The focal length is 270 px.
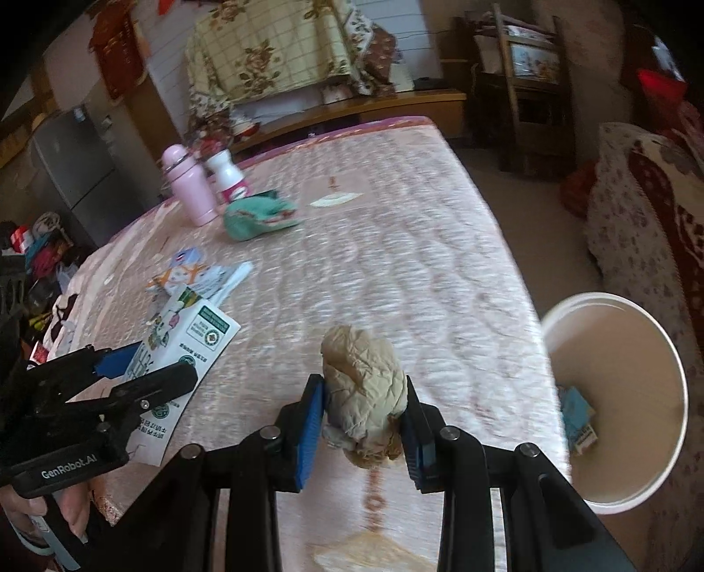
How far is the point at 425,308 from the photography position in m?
0.20

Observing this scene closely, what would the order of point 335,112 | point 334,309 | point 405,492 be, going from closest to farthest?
point 405,492, point 334,309, point 335,112

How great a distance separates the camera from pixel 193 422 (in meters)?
0.18

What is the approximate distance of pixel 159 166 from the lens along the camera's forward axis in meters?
1.47

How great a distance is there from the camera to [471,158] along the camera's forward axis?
48.69 inches

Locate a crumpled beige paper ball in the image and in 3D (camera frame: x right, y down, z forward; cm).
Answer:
[362,391], at (0.2, 2.9, 9.2)

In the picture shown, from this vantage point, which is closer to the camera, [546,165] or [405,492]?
[405,492]

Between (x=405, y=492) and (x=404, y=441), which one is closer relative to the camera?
(x=404, y=441)

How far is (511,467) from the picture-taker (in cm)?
6.1

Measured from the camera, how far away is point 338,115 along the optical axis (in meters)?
1.09

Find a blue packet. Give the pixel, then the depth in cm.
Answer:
(578, 414), 31.9 cm

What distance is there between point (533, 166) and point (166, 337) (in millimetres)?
1440

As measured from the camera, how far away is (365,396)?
9.1 centimetres

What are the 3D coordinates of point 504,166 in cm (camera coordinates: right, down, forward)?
(75.2, -72.5, 108.0)

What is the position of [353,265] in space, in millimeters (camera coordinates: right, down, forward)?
(-2, -41, 250)

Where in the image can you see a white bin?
(624, 352)

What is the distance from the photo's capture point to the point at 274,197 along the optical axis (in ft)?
1.19

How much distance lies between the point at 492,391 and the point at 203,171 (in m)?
0.53

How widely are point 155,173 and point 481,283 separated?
95.66 inches

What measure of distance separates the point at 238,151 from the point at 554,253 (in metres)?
1.59
